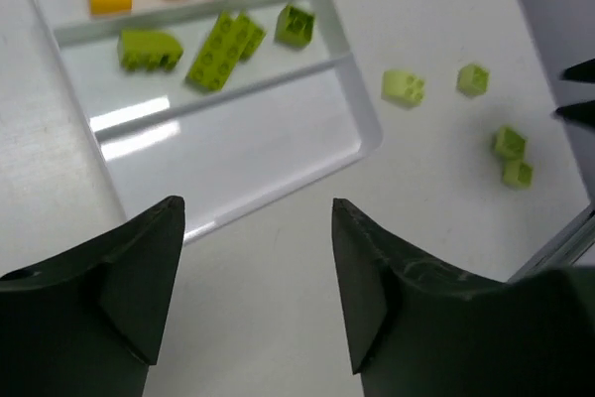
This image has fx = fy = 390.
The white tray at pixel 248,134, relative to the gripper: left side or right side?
left
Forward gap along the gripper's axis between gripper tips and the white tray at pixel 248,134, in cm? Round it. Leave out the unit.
17
